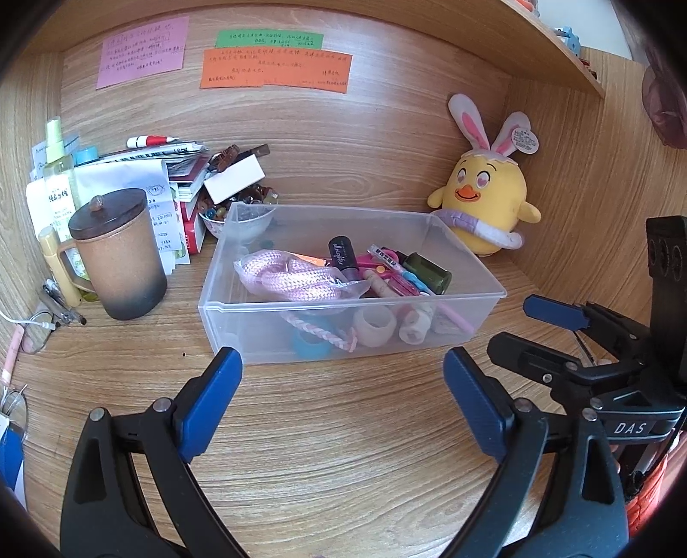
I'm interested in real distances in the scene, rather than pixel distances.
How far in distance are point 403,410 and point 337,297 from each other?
0.11 m

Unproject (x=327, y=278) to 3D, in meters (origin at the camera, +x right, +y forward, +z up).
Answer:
(-0.010, 0.168, 0.001)

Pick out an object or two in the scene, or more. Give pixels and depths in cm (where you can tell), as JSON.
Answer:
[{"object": "clear plastic box", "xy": [472, 261]}, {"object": "pink cord", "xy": [291, 274]}, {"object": "yellow plush chick", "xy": [485, 205], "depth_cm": 34.2}, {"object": "brown lidded mug", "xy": [117, 257], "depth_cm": 16.7}]

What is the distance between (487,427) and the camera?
0.07 metres

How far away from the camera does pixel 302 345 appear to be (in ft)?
0.65

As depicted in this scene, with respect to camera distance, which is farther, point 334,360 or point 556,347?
point 556,347

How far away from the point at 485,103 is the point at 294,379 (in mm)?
537

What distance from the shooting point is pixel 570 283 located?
307mm

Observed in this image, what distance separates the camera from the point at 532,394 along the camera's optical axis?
8.17 inches

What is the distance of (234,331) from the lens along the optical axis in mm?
171

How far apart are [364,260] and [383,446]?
19.8 centimetres

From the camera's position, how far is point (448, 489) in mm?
137

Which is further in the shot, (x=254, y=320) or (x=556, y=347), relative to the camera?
(x=556, y=347)

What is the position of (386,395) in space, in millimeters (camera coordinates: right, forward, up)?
(36, 204, -97)

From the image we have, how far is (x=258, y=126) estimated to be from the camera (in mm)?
314

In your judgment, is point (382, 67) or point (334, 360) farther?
point (382, 67)

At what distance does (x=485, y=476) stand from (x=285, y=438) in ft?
0.53

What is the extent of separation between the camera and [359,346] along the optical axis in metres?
0.22
